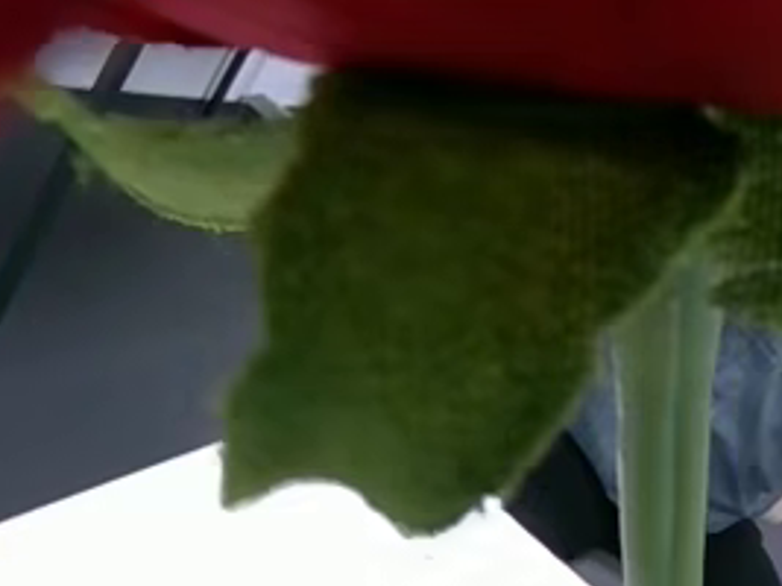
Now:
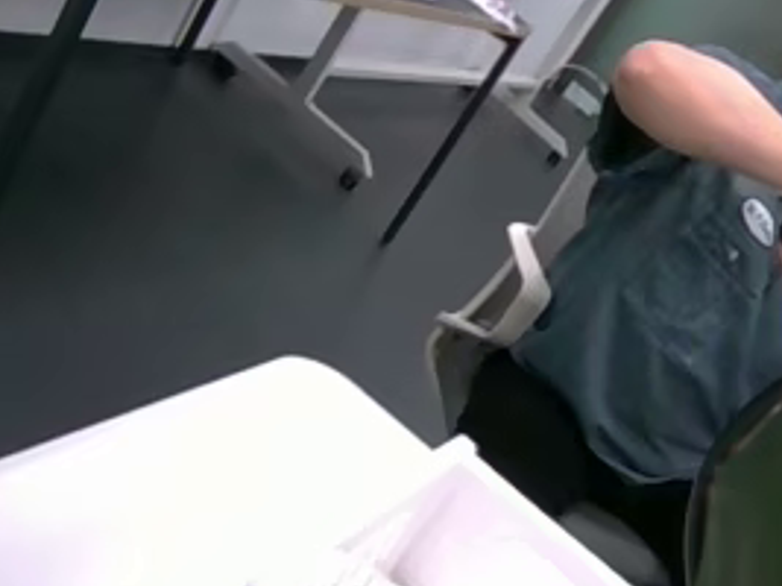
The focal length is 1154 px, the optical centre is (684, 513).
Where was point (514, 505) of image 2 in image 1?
[537, 557]
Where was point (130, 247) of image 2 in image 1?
[158, 294]
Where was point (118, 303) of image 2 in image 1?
[145, 349]
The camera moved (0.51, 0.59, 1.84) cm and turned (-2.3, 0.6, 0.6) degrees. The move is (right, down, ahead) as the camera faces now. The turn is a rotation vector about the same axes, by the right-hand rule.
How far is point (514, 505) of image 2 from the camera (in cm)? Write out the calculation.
In image 1: (537, 557)
Lens distortion: small
With the camera's turn undone = (537, 557) rotated by (2.3, -0.6, -0.6) degrees = (525, 512)
Parallax in x = 525 − 514 = 11 px
Pixels from centre = 525 − 684 = -159 px
Depth = (focal length × move right − pixels from centre × move ahead) / parallax = (1154 × 0.51 − (-159) × 1.84) / 11 = (588.54 − (-292.56)) / 11 = 881.1 / 11 = 80.1 cm
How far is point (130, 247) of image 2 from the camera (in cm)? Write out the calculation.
In image 1: (158, 294)
Lens distortion: small
With the camera's turn undone = (158, 294) rotated by (2.3, -0.6, -0.6) degrees = (136, 250)
Parallax in x = 136 − 130 = 6 px, too small to triangulate
Estimated depth ≈ 241.7 cm
